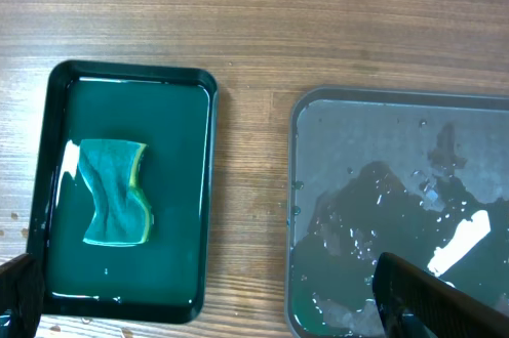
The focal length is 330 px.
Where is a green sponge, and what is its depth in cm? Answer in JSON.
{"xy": [109, 158], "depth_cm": 36.6}
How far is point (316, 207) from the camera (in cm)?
38.9
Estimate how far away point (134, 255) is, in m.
0.378
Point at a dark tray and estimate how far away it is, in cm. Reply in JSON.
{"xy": [143, 103], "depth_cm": 40.0}
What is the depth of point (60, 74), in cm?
38.2
